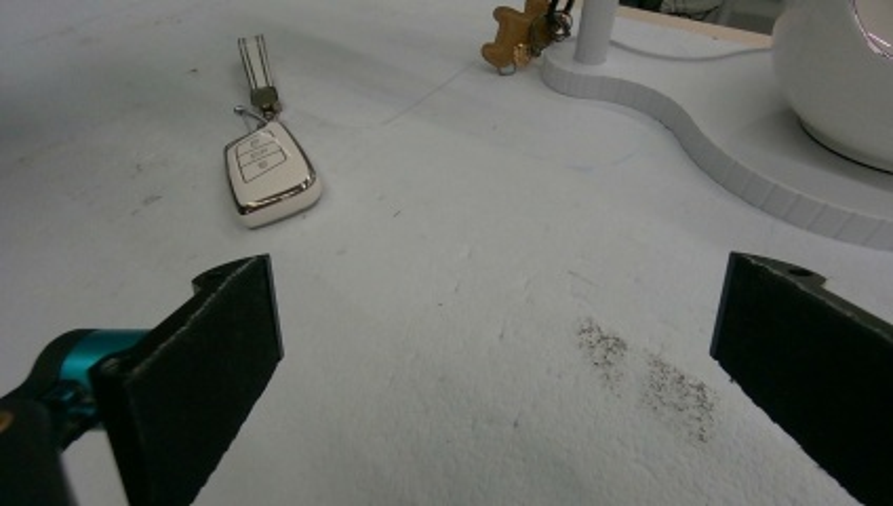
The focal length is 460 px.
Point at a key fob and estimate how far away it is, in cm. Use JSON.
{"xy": [274, 182], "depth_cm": 21.2}
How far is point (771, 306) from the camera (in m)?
0.076
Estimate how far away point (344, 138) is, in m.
0.264
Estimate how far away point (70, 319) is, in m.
0.182
